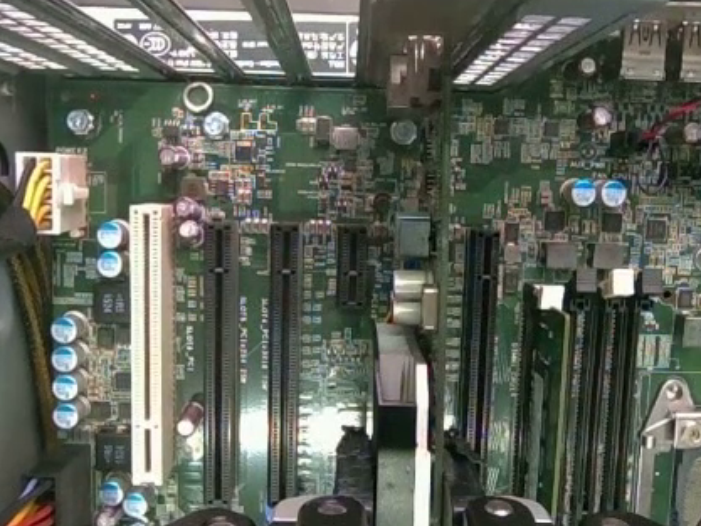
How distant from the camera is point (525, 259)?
0.211m

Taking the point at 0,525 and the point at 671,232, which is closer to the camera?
the point at 0,525

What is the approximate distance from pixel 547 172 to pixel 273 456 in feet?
0.417

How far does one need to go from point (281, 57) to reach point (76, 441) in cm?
13.8

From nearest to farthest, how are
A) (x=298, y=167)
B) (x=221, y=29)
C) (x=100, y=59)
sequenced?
(x=221, y=29)
(x=100, y=59)
(x=298, y=167)

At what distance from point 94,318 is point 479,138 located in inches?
5.26

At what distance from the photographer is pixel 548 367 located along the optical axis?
0.659 feet

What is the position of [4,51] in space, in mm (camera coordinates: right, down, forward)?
(-85, -52, 164)

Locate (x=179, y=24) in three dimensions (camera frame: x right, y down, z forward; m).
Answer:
(-0.035, -0.048, 0.134)

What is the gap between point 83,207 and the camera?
20.5cm

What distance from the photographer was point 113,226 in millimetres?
204

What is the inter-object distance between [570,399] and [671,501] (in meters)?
0.051

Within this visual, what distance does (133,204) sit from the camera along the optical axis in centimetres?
20.9

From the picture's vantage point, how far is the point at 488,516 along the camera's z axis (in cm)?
10.4

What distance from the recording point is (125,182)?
20.8 cm

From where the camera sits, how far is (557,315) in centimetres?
19.0

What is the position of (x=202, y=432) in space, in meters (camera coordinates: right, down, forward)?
(-0.047, 0.055, 0.215)

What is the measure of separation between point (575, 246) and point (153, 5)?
5.73 inches

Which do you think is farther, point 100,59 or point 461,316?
point 461,316

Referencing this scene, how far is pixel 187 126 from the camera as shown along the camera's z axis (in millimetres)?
207

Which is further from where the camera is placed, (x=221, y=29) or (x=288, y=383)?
(x=288, y=383)

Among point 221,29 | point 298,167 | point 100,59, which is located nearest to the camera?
point 221,29

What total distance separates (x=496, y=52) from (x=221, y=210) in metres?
0.101
